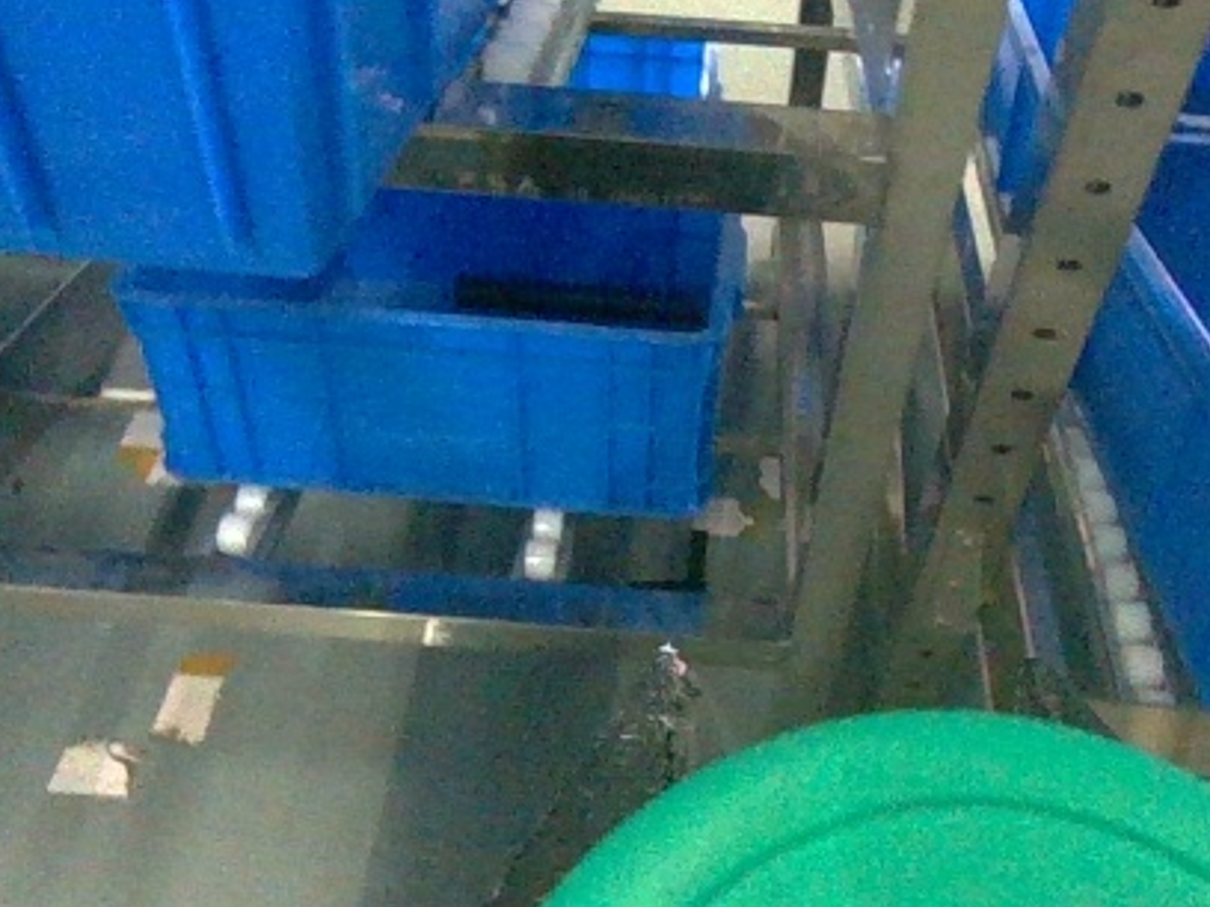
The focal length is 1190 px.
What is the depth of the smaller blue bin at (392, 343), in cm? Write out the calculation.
Physical size: about 41.4 cm
Edge pixels: (132, 324), (717, 368)
Size in the image = sqrt((717 - 132)^2 + (368 - 324)^2) = 587 px
Depth = focal length * physical size / size in the image = 1190 * 41.4 / 587 = 83.9 cm
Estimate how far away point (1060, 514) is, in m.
0.90
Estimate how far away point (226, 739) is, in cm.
105.6
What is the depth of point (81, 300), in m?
1.06
